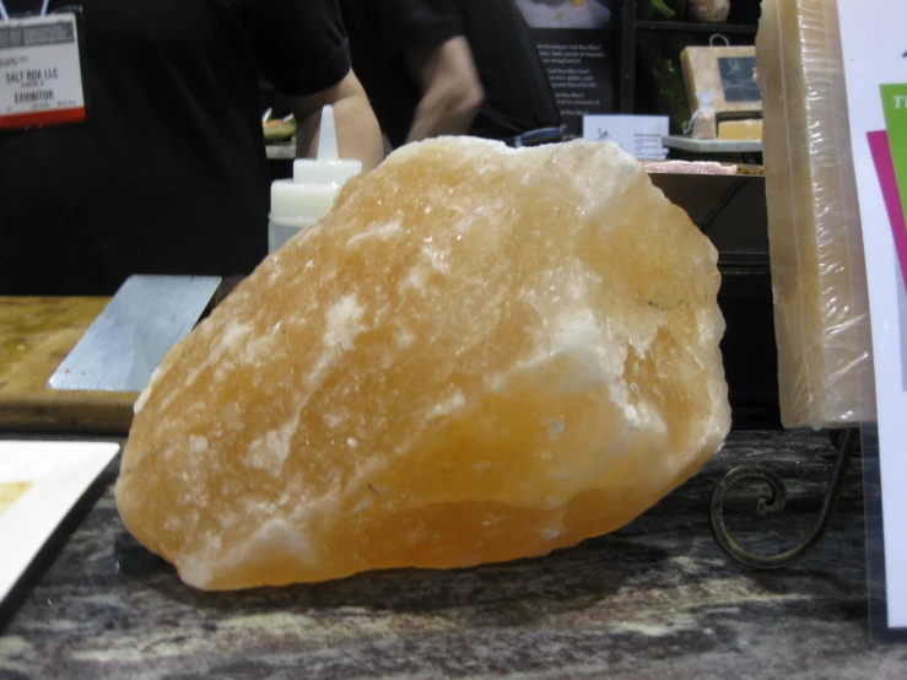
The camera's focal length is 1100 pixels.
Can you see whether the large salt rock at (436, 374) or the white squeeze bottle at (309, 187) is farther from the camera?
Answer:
white squeeze bottle
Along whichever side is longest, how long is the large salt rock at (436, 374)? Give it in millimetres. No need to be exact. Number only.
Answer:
347
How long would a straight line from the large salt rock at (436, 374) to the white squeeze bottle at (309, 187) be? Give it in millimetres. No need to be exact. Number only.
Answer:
273
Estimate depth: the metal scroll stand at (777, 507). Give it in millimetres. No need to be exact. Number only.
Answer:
661
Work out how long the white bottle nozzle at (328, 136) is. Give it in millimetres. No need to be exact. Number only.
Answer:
40
